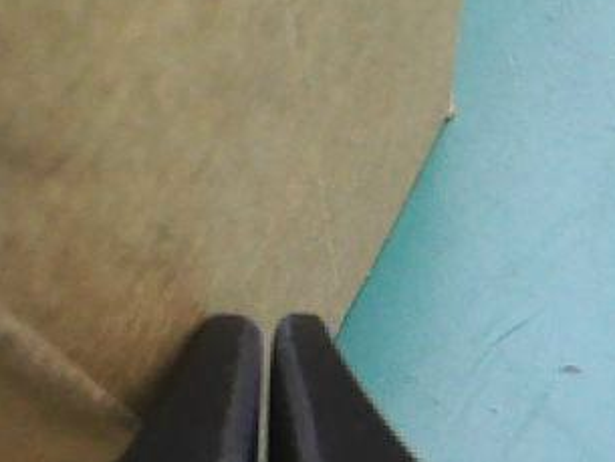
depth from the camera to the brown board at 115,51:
3.1 inches.
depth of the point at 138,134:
3.5 inches.
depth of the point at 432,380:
8.3 inches.
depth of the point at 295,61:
4.6 inches.
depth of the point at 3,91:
2.7 inches.
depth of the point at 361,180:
6.8 inches.
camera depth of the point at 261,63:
4.2 inches.
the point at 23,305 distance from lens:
3.3 inches.
